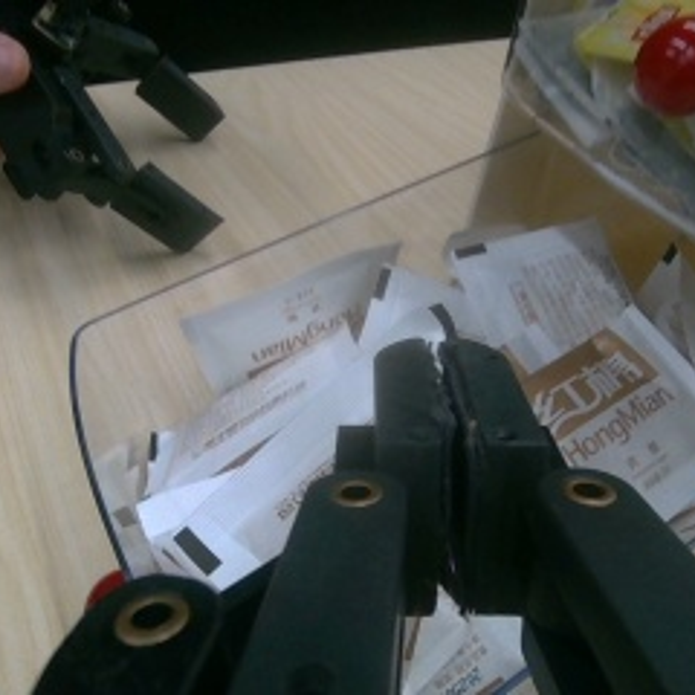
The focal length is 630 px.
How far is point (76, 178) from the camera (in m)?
0.22
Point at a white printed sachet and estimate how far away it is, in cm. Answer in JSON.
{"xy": [626, 409], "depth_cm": 16.1}
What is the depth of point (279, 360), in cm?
19.3
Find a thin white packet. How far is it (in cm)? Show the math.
Position in the image: (259, 328)
Edge pixels: (197, 357), (372, 289)
Size in the image = √((372 - 197)² + (357 - 289)²) = 188 px
True size ≈ 5.6 cm
Depth = focal length · true size / size in the image = 630 · 5.6 / 188 = 18.8 cm
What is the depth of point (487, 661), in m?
0.13
